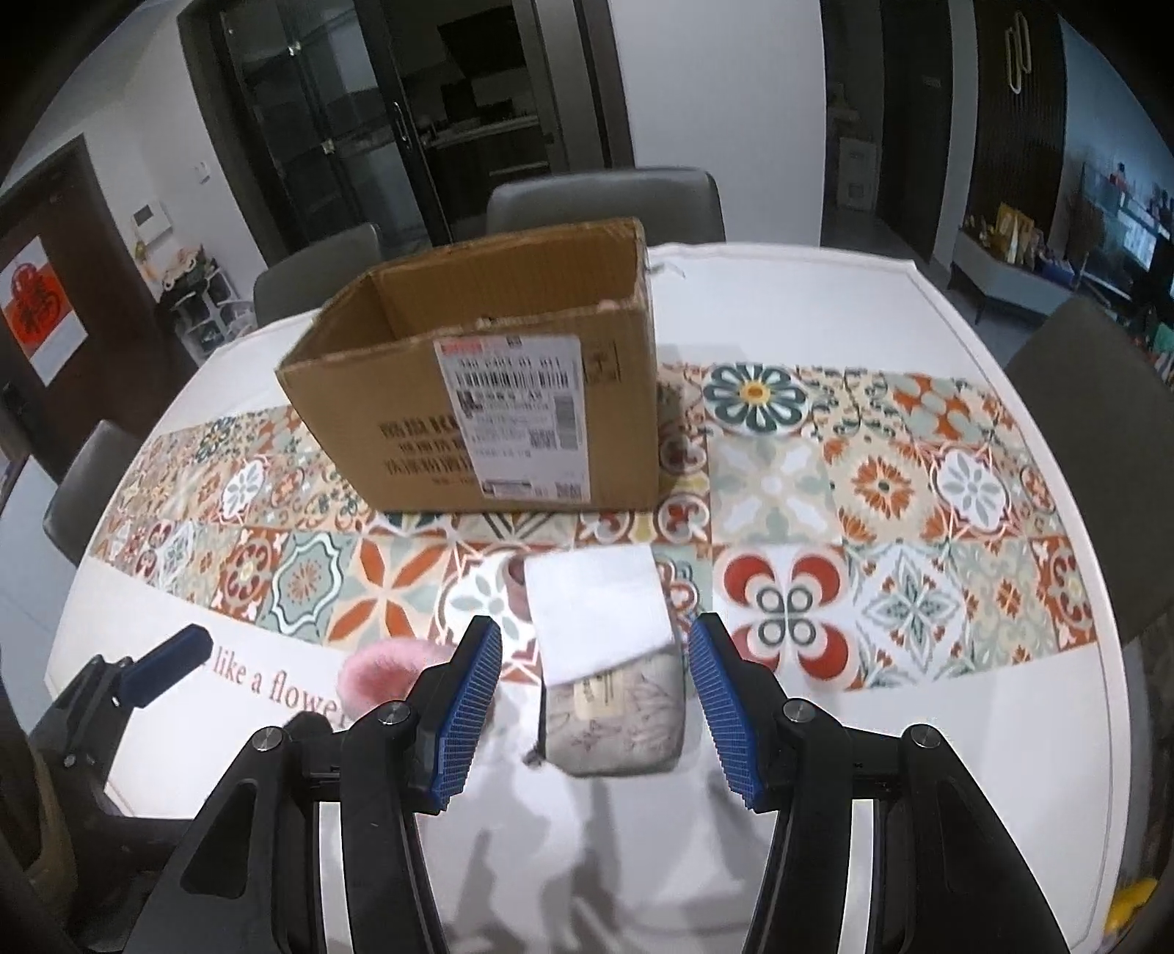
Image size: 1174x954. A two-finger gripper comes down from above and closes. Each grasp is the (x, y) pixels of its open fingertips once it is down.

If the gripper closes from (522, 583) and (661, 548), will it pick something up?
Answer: No

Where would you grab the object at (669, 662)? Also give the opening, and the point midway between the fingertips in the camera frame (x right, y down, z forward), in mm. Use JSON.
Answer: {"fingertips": [[531, 666], [686, 633]], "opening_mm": 90, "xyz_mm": [8, 81, 244]}

